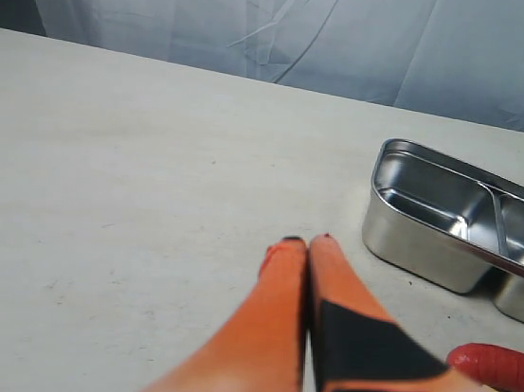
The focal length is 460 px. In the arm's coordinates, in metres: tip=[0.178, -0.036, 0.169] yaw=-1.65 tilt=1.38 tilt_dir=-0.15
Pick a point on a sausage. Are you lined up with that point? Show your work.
Sausage: pixel (508, 370)
Where the gripper would land, going straight down: below the image
Gap right in the image ≈ 0.197 m
Gap up in the image ≈ 0.105 m
Image right, in the arm's axes = (cos(yaw), sin(yaw)) = (cos(-1.65), sin(-1.65)) = (-0.079, -0.997)
Image up, in the arm's axes = (-sin(yaw), cos(yaw)) = (0.997, -0.079)
Move = gap right · image right + gap up · image up = 0.197 · (-0.079, -0.997) + 0.105 · (0.997, -0.079) = (0.089, -0.205) m
Target = tip + move = (0.178, -0.036) + (0.089, -0.205) = (0.267, -0.241) m
Length of the move = √(0.089² + (-0.205)²) = 0.223 m
Lined up (within 0.02 m)? 0.223 ≥ 0.02, so no
